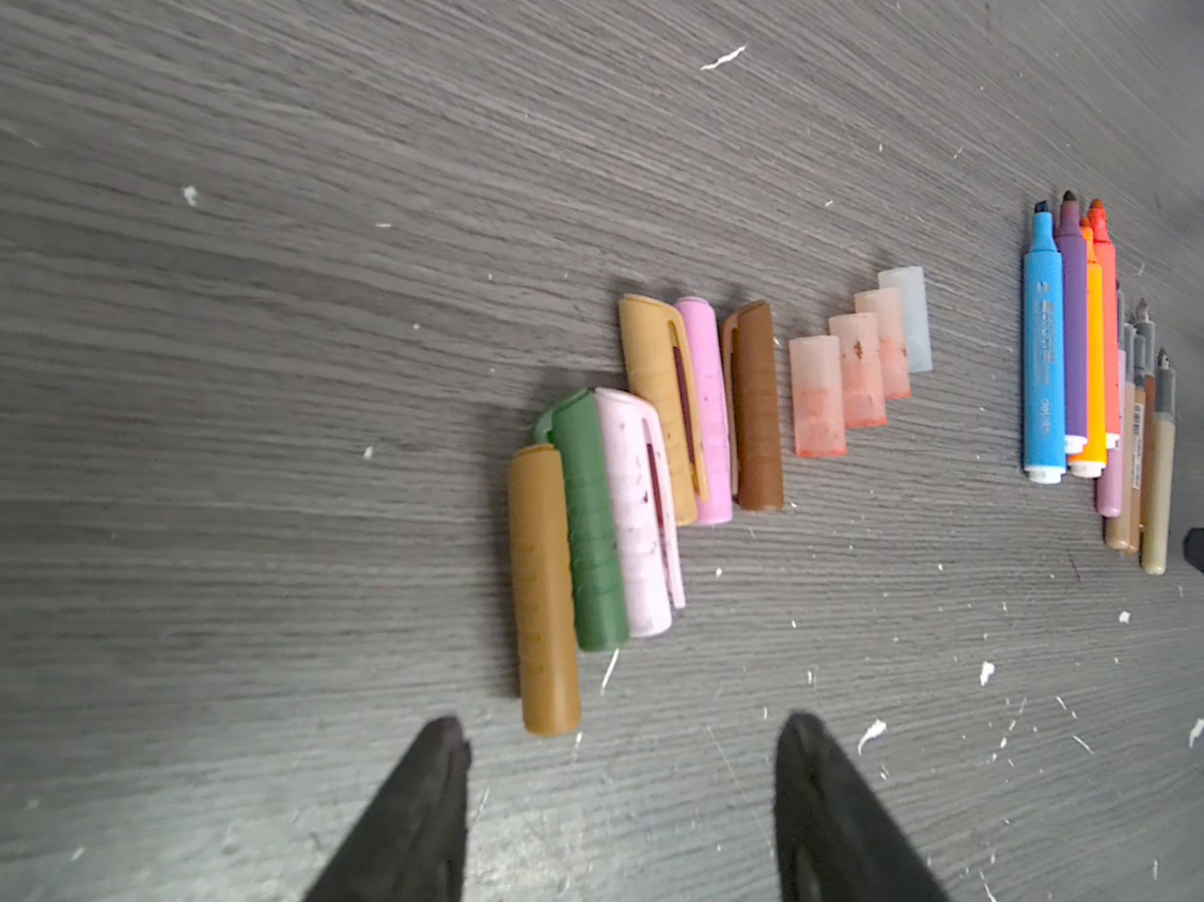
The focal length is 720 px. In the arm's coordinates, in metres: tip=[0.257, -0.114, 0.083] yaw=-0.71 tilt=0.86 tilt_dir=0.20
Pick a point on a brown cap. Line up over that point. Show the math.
Brown cap: at (754, 406)
Where the gripper would land: (406, 660)
Gap right in the picture ≈ 0.096 m
Gap up in the picture ≈ 0.056 m
Picture right, in the arm's axes = (cos(yaw), sin(yaw)) = (cos(-0.71), sin(-0.71)) = (0.758, -0.652)
Picture up, in the arm's axes = (-sin(yaw), cos(yaw)) = (0.652, 0.758)
Move = gap right * picture right + gap up * picture up = 0.096 * (0.758, -0.652) + 0.056 * (0.652, 0.758) = (0.109, -0.020) m
New position = tip + move = (0.257, -0.114) + (0.109, -0.020) = (0.366, -0.134) m
Length of the move = sqrt(0.109^2 + (-0.020)^2) = 0.111 m
Lined up already (within 0.02 m)? 0.111 >= 0.02, so no
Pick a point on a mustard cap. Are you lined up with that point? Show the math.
Mustard cap: at (544, 596)
Where the gripper would land: (406, 660)
Gap right in the picture ≈ 0.025 m
Gap up in the picture ≈ 0.012 m
Picture right, in the arm's axes = (cos(yaw), sin(yaw)) = (cos(-0.71), sin(-0.71)) = (0.758, -0.652)
Picture up, in the arm's axes = (-sin(yaw), cos(yaw)) = (0.652, 0.758)
Move = gap right * picture right + gap up * picture up = 0.025 * (0.758, -0.652) + 0.012 * (0.652, 0.758) = (0.027, -0.007) m
New position = tip + move = (0.257, -0.114) + (0.027, -0.007) = (0.284, -0.121) m
Length of the move = sqrt(0.027^2 + (-0.007)^2) = 0.028 m
Lined up (within 0.02 m)? 0.028 >= 0.02, so no
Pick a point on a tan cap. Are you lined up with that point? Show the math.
Tan cap: at (658, 395)
Where the gripper would land: (406, 660)
Gap right in the picture ≈ 0.060 m
Gap up in the picture ≈ 0.056 m
Picture right, in the arm's axes = (cos(yaw), sin(yaw)) = (cos(-0.71), sin(-0.71)) = (0.758, -0.652)
Picture up, in the arm's axes = (-sin(yaw), cos(yaw)) = (0.652, 0.758)
Move = gap right * picture right + gap up * picture up = 0.060 * (0.758, -0.652) + 0.056 * (0.652, 0.758) = (0.082, 0.003) m
New position = tip + move = (0.257, -0.114) + (0.082, 0.003) = (0.339, -0.111) m
Length of the move = sqrt(0.082^2 + 0.003^2) = 0.082 m
Lined up (within 0.02 m)? 0.082 >= 0.02, so no
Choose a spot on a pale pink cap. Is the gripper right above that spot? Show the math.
Pale pink cap: at (640, 505)
Where the gripper would land: (406, 660)
Gap right in the picture ≈ 0.053 m
Gap up in the picture ≈ 0.030 m
Picture right, in the arm's axes = (cos(yaw), sin(yaw)) = (cos(-0.71), sin(-0.71)) = (0.758, -0.652)
Picture up, in the arm's axes = (-sin(yaw), cos(yaw)) = (0.652, 0.758)
Move = gap right * picture right + gap up * picture up = 0.053 * (0.758, -0.652) + 0.030 * (0.652, 0.758) = (0.060, -0.012) m
New position = tip + move = (0.257, -0.114) + (0.060, -0.012) = (0.317, -0.126) m
Length of the move = sqrt(0.060^2 + (-0.012)^2) = 0.061 m
Lined up (within 0.02 m)? 0.061 >= 0.02, so no
